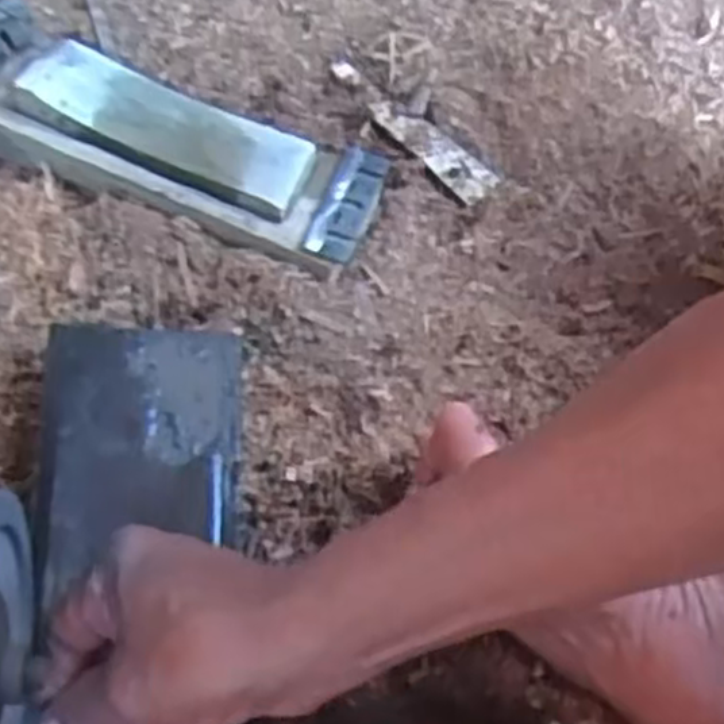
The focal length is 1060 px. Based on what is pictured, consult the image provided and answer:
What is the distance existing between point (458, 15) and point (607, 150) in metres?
0.157

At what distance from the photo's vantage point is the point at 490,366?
0.602 metres

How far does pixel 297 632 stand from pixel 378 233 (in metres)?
0.334

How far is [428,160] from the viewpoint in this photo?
678 millimetres

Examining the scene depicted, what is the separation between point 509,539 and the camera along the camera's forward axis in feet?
1.165

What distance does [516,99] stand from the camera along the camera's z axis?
0.722 m

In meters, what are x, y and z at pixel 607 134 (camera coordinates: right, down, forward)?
(0.164, -0.152, 0.715)

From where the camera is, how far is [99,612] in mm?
400

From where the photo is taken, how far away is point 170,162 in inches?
24.27

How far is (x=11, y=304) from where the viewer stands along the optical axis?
1.941 ft

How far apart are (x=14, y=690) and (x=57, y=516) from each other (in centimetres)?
13.6

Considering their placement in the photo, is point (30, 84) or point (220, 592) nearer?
point (220, 592)

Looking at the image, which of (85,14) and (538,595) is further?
(85,14)

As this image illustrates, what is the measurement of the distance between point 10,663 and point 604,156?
506 millimetres

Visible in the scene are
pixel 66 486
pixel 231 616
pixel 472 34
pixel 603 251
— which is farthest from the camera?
pixel 472 34

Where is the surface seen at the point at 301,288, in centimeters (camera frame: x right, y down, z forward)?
(-3.4, -4.2, 60.1)

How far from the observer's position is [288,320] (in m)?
0.590

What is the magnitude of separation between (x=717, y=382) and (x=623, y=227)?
35.6 cm

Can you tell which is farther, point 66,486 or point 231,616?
point 66,486

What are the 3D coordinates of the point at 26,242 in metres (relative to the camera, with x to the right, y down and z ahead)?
(-0.196, -0.070, 0.611)

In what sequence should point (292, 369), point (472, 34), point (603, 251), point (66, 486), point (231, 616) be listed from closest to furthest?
point (231, 616) → point (66, 486) → point (292, 369) → point (603, 251) → point (472, 34)

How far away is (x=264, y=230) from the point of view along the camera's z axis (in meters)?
0.607
